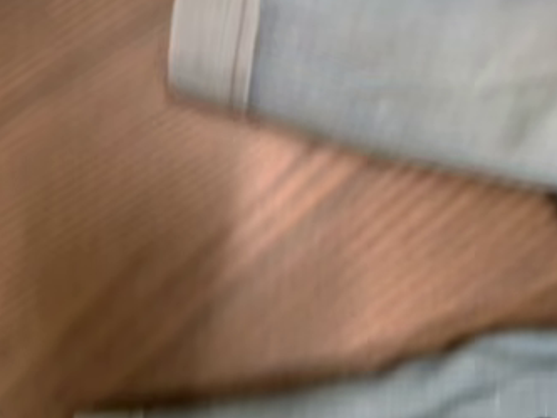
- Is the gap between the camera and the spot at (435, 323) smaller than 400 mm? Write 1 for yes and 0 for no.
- 1
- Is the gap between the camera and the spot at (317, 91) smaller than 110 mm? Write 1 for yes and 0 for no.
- 0
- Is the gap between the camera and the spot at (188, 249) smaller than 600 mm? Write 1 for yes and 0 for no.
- 1
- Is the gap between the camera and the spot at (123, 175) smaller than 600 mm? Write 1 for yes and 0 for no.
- 1
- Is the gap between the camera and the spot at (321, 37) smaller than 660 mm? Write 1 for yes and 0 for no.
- 1
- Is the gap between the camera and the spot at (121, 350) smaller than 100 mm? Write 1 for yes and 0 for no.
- 0
